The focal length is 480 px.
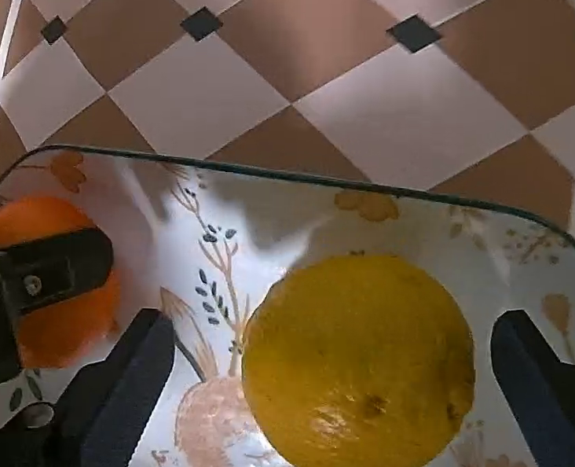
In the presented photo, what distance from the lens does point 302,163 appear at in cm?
16.9

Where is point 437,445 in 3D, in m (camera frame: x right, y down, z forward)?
(0.035, 0.052, 0.106)

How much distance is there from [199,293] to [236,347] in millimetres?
24

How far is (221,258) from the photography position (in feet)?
0.560

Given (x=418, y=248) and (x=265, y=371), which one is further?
(x=418, y=248)

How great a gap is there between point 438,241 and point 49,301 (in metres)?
0.115

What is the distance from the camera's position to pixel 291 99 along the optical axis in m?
0.169

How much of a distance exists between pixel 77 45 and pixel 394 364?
0.191m

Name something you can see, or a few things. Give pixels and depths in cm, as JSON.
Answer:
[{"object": "yellow lemon", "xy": [358, 369], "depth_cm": 10.1}]

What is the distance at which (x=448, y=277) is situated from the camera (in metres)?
0.140

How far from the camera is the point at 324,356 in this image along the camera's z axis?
0.103 m

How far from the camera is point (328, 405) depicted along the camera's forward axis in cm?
10.2

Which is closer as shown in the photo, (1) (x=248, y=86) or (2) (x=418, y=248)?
(2) (x=418, y=248)

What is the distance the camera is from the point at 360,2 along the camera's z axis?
16.0cm

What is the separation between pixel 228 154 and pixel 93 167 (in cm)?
5.0

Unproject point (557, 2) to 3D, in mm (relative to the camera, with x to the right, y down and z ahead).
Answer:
(96, -81, 139)

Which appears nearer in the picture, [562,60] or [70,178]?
[562,60]

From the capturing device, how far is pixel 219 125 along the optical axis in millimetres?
178
